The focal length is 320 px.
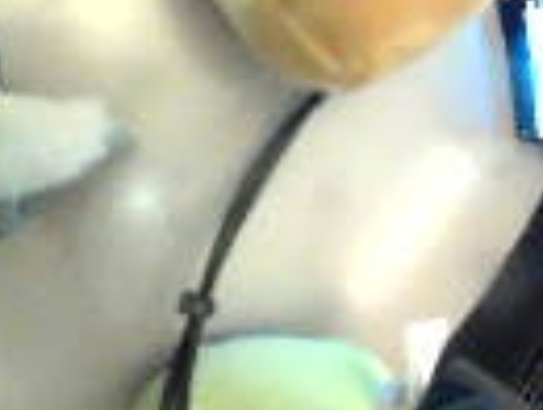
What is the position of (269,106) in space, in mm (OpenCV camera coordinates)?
(0, -41, 130)

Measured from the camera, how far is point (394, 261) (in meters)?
0.201

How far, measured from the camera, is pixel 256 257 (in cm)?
15.3

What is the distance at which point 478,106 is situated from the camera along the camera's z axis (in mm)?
193

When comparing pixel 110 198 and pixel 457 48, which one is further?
pixel 457 48

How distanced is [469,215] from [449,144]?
72mm

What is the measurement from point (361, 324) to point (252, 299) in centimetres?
9.3

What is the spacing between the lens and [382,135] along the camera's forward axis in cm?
16.1

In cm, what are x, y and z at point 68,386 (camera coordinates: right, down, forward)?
(-9.8, 10.1, 13.5)

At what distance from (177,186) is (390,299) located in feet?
0.548

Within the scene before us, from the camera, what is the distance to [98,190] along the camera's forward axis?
0.111m

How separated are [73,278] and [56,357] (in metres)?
0.049

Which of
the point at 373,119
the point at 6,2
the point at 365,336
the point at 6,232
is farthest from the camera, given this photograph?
the point at 365,336

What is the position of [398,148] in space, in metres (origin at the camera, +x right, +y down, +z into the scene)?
(0.071, -0.028, 0.169)

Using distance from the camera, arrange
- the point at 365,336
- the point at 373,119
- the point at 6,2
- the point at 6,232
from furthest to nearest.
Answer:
the point at 365,336 → the point at 373,119 → the point at 6,232 → the point at 6,2

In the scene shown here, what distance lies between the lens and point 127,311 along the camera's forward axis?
0.134 meters

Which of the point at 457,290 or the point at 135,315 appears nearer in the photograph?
the point at 135,315

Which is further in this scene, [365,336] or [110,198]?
[365,336]

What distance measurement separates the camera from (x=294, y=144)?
5.53 inches

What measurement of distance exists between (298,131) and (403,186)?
0.082m

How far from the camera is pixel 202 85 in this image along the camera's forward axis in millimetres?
114

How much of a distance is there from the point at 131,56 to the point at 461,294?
319 mm

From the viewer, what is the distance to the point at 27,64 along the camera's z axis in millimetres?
83
